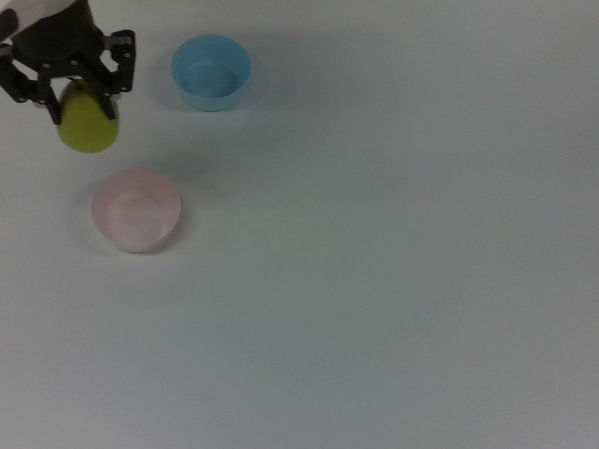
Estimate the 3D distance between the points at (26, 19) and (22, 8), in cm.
1.2
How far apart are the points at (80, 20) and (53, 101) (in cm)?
14.2
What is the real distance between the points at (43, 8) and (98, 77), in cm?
12.6
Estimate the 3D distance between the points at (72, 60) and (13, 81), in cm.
7.0
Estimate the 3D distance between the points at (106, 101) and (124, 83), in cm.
3.6
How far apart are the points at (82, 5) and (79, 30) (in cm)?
2.1
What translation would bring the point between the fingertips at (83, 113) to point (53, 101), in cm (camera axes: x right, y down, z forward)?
-2.6, -0.8, -2.1
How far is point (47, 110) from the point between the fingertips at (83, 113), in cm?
4.1
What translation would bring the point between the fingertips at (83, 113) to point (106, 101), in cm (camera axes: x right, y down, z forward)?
3.0, -0.6, -2.8
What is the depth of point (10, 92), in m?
0.649
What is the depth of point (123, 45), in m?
0.621
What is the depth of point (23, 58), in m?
0.612
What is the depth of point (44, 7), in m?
0.522
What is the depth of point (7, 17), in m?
0.503
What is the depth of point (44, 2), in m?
0.519
